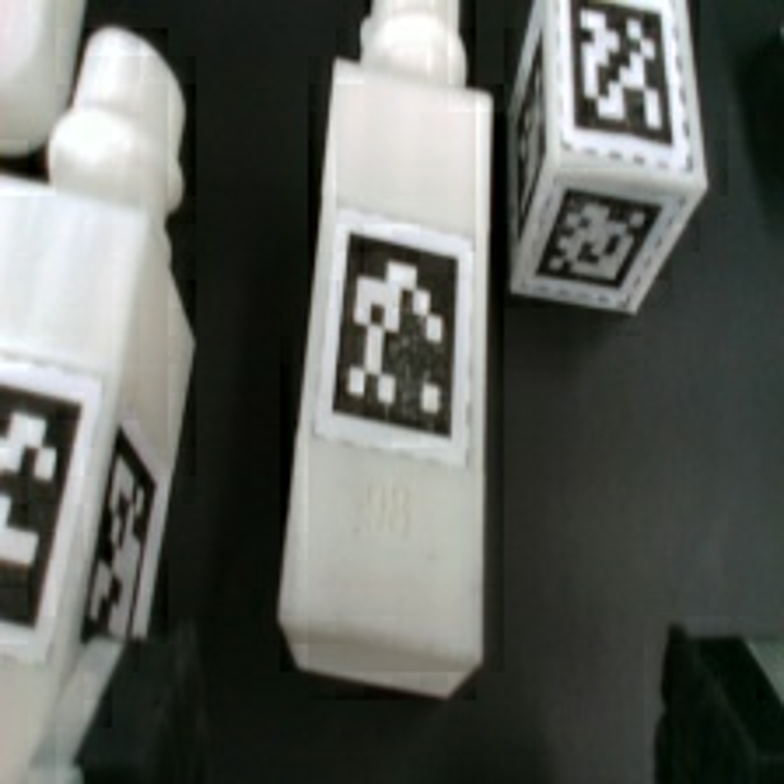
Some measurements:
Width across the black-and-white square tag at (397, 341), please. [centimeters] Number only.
2.4
